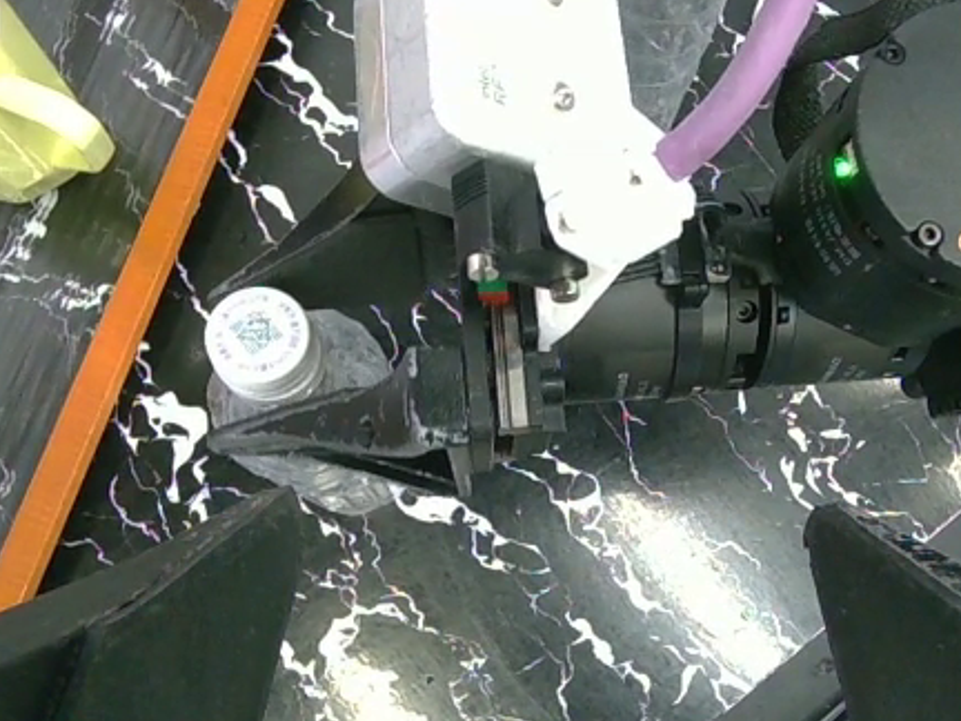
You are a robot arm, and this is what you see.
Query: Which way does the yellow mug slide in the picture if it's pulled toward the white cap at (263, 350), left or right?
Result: right
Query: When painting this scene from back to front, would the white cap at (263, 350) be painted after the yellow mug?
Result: yes
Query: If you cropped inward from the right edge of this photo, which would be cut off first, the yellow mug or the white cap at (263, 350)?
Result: the white cap
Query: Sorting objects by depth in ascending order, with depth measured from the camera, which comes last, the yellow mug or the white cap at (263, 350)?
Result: the yellow mug
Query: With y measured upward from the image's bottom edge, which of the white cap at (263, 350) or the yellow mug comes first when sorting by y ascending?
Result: the white cap
